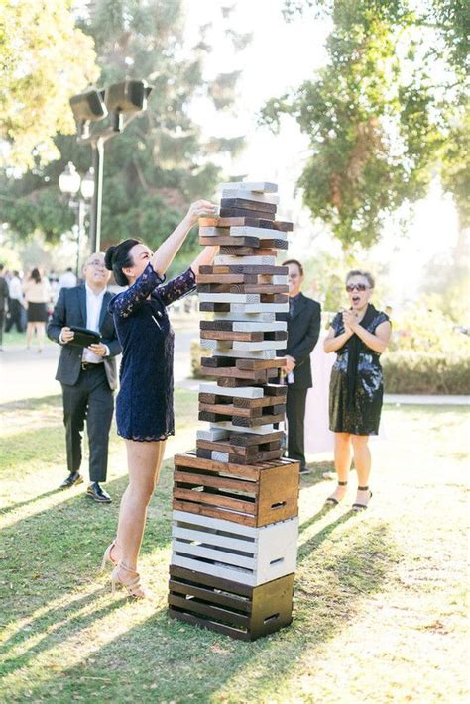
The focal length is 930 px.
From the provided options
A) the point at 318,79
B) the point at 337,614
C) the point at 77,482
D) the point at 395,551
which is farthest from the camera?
the point at 318,79

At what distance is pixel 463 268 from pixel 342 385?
173ft

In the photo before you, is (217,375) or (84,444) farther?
(84,444)

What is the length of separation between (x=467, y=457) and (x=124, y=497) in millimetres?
6218

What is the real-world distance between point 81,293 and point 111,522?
1.94 meters

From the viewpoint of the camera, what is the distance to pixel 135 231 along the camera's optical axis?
40312mm

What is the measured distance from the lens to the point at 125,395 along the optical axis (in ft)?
16.8

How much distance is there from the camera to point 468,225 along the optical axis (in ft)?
57.3

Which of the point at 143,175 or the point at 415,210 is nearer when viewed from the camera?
the point at 415,210

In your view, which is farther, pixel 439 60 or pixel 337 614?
pixel 439 60

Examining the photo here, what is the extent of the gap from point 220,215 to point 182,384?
1182 centimetres

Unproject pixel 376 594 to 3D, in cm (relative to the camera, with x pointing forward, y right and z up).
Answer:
(561, 85, -146)

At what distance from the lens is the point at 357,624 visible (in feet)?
16.6

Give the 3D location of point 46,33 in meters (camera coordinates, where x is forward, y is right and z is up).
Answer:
(12.68, -2.56, 4.33)

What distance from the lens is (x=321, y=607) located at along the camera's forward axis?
5316mm

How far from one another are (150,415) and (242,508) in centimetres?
76

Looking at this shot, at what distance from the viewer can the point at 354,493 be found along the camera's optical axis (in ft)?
27.4

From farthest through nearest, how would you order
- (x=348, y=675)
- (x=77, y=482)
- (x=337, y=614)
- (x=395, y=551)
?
(x=77, y=482) → (x=395, y=551) → (x=337, y=614) → (x=348, y=675)

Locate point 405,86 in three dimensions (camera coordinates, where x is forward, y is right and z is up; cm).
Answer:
(1151, 209, 327)

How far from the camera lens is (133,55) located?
40812 millimetres

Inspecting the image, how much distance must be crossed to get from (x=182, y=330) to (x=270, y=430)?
1110 inches

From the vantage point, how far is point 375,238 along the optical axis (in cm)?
1595

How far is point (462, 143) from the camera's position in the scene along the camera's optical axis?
12.7 meters
